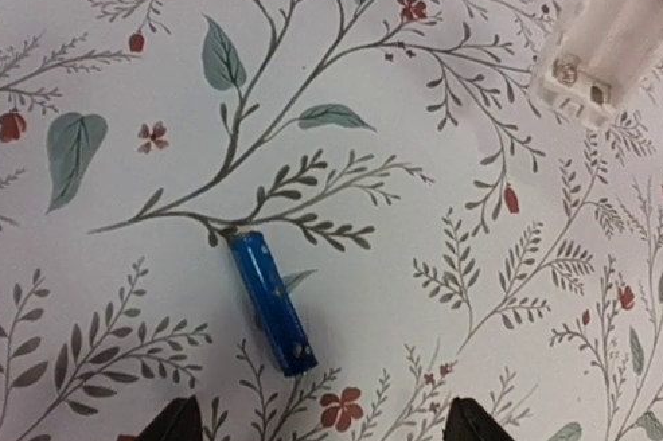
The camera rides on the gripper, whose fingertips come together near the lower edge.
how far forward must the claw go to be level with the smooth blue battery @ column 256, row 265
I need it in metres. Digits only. 0.044
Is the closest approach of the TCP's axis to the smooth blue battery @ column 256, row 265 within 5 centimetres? yes
